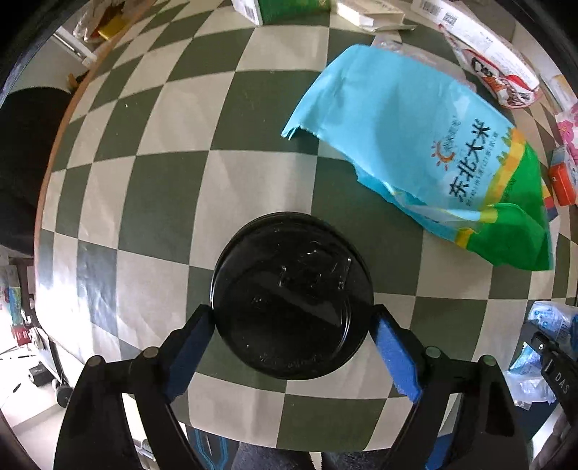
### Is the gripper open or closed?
Open, with its fingers apart

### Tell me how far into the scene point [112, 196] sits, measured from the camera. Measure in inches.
Close to 7.2 inches.

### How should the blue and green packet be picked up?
Pinch it gently by an edge so the thin packaging doesn't tear or get crushed.

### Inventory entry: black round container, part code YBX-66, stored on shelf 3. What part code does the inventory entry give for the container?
YBX-66

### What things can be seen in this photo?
Round black object, blue and green packet, other packages, checked tablecloth, gripper fingers

